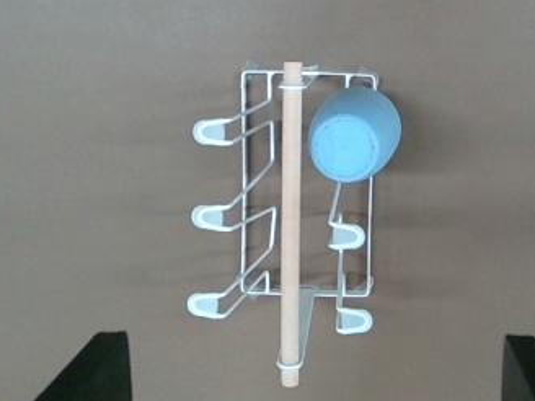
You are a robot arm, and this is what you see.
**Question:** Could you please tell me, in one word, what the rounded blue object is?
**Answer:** Cup

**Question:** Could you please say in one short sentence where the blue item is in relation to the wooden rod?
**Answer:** The blue item is next to the wooden rod, on its right.

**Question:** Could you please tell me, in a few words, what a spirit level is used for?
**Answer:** Checking whether surfaces are level

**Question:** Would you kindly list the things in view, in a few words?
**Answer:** Blue cup, white wire rack, wooden rod, dark gripper fingers

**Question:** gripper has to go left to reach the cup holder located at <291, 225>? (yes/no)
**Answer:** Yes.

